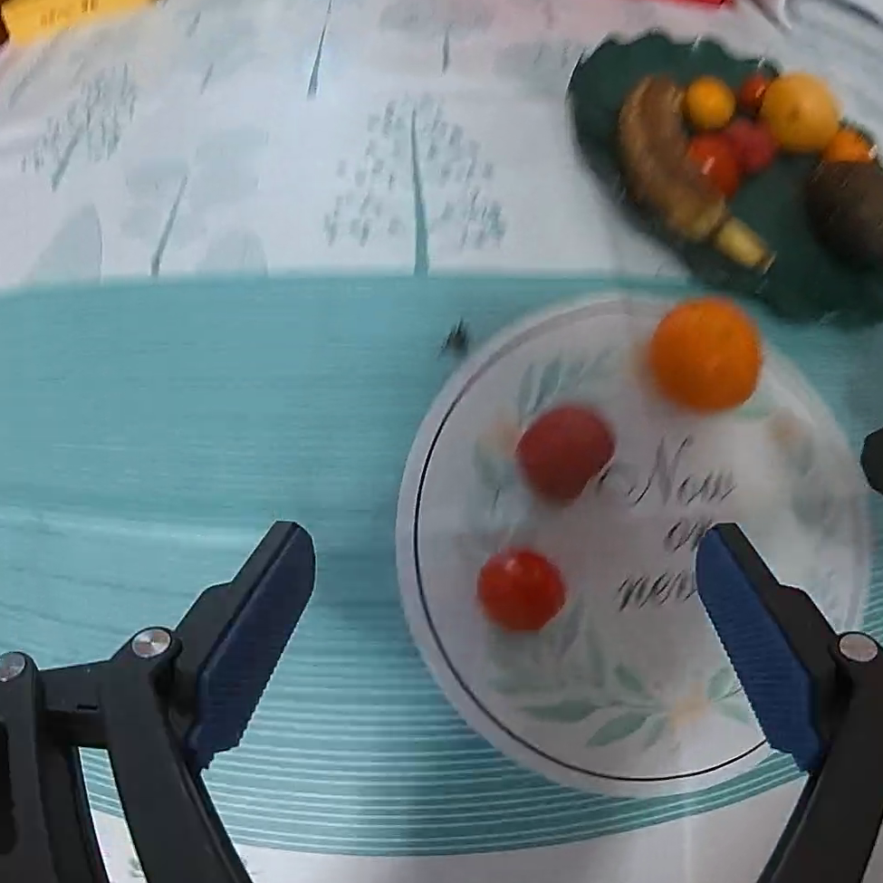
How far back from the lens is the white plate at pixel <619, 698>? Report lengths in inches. 6.7 in from the camera.
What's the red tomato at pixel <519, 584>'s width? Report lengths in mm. The red tomato at pixel <519, 584>: about 28 mm.
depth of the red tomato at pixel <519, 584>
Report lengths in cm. Its depth is about 16.5 cm.
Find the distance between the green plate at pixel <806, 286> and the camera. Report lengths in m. Roughly 0.255 m.
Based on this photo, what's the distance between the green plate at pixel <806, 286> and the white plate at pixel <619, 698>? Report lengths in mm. I'd say 216 mm.
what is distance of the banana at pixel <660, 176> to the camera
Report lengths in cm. Estimated at 22.4 cm.
